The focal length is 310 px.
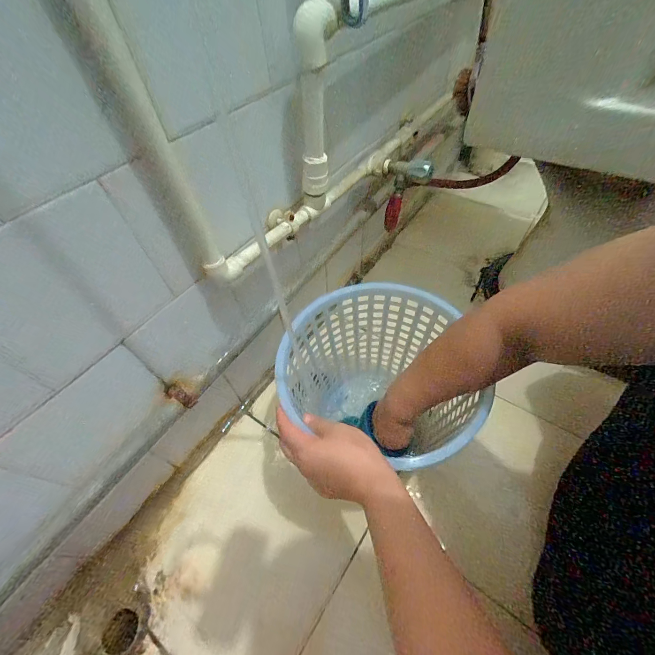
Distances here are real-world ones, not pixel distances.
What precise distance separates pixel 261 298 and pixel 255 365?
0.623 feet

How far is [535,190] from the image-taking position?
97.7cm

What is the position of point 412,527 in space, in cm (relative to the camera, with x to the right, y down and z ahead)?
(7.0, 16.4, 25.9)

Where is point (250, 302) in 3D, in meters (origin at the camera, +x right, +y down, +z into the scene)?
(-0.119, -0.039, 0.486)

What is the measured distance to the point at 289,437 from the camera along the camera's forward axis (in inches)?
13.42

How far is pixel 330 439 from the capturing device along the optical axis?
1.080 feet

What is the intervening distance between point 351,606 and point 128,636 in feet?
1.014

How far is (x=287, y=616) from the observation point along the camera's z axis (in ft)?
1.476

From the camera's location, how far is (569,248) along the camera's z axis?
490 mm

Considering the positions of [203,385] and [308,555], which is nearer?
[203,385]

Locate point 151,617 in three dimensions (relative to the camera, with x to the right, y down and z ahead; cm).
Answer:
(-24.7, 40.8, 44.3)

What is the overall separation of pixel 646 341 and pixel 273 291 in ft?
1.414

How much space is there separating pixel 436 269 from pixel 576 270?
65.6 centimetres

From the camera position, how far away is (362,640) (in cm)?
44.0

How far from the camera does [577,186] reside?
42.0 cm

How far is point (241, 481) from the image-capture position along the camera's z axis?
550 mm

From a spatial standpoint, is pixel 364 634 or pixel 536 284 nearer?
pixel 536 284

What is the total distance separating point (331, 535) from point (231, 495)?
0.179 m

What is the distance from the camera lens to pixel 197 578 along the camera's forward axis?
46.9 cm

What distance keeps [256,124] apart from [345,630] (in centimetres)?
69.3

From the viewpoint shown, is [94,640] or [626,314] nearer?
[626,314]
